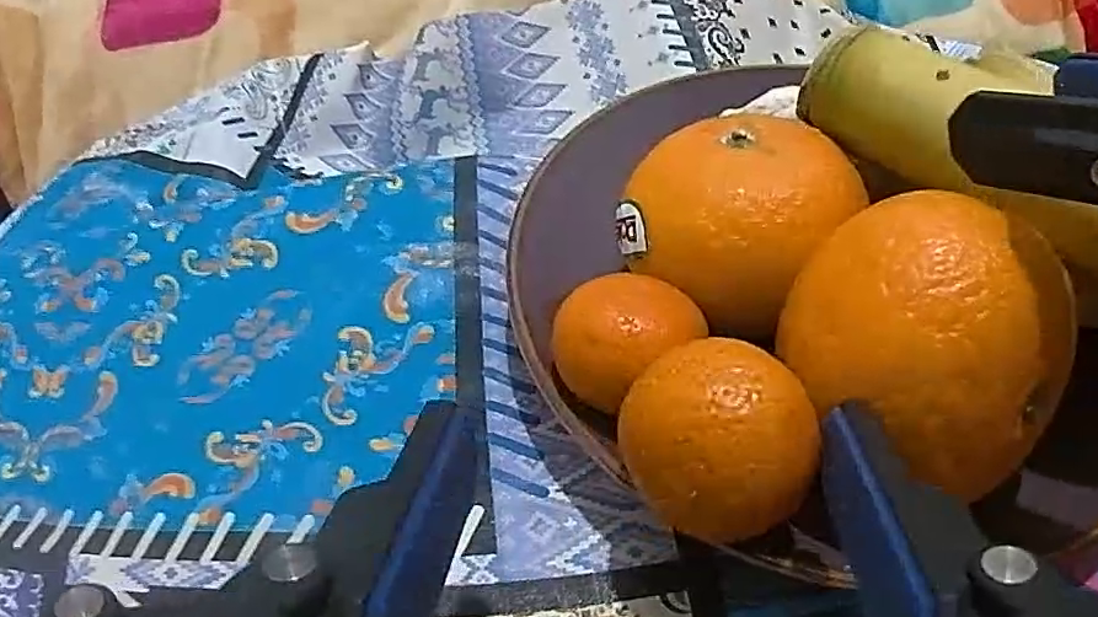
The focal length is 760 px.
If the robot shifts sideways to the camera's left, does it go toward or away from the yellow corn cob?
Away from.

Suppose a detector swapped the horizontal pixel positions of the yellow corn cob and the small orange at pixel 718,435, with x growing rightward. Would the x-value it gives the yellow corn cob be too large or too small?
Too small.

